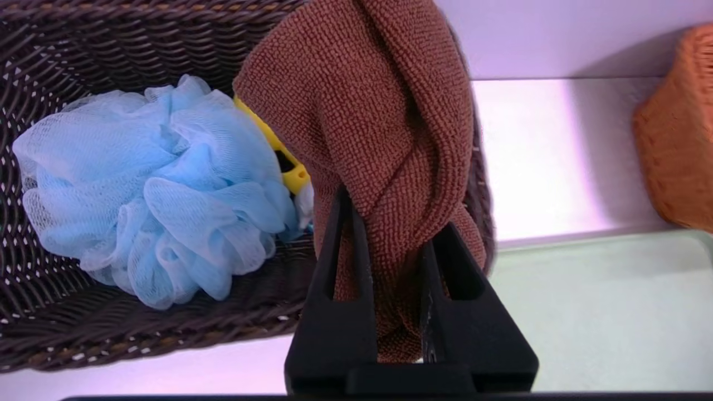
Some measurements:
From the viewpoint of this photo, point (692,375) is 32.4 cm away.
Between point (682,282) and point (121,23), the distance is 50.7 cm.
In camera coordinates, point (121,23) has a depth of 21.0 cm.
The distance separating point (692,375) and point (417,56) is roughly 41.9 cm.
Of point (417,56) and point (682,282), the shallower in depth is point (417,56).
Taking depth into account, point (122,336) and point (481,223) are 20.4 cm apart.
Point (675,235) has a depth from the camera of 35.0 cm.
